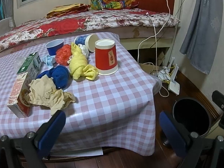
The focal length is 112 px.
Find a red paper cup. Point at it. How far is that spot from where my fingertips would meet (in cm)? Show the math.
Where the fingertips would meet: pixel (111, 108), depth ≈ 13.1 cm
Red paper cup: pixel (106, 58), depth ≈ 28.1 cm
Ahead = object depth - fingertip depth = 28.1 - 13.1 = 15.0 cm
Right of the fingertips ≈ -1.3 cm
Down from the fingertips ≈ -8.7 cm
Total distance = √(ahead² + right² + down²) = √(15.0² + (-1.3)² + (-8.7)²) = 17.4 cm
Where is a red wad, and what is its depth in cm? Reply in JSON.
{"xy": [64, 54], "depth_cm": 33.9}
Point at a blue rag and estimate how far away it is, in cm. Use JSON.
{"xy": [59, 76], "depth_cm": 24.9}
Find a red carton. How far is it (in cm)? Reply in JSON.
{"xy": [19, 94], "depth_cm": 18.2}
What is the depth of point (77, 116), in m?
0.209
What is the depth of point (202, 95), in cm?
72.0
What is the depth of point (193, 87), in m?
0.814
